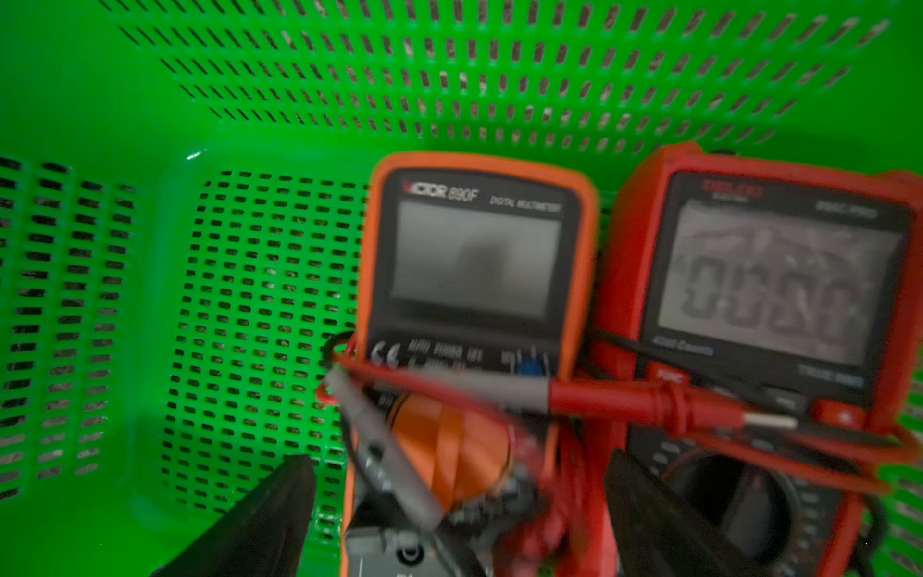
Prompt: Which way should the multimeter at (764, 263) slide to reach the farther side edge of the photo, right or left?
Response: left

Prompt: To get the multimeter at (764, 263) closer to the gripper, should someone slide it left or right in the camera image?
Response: left

